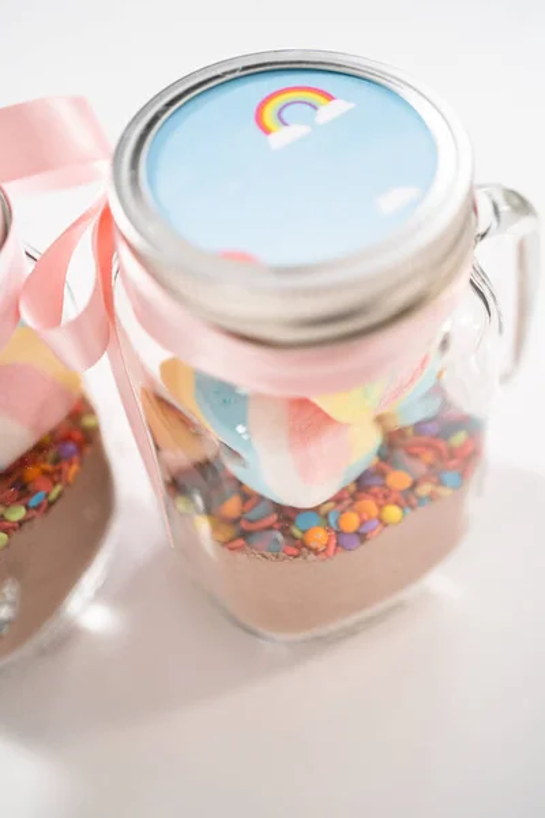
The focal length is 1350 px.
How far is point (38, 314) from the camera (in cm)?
30.4
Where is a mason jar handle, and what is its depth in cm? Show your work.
Pixel: (526, 241)
Edge pixels: (502, 186), (515, 371)
Size in the image = sqrt((515 - 502)**2 + (371 - 186)**2) = 185 px
Physical size ~ 4.2 cm
Depth = focal length * physical size / size in the image = 1350 * 4.2 / 185 = 30.6 cm
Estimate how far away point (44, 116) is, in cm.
31.8
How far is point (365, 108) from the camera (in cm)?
29.1
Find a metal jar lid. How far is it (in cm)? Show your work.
Pixel: (296, 195)
Edge pixels: (113, 182), (470, 206)
Size in the image = sqrt((470 - 113)**2 + (206 - 182)**2) = 358 px
Physical size ~ 7.3 cm
Depth = focal length * physical size / size in the image = 1350 * 7.3 / 358 = 27.5 cm
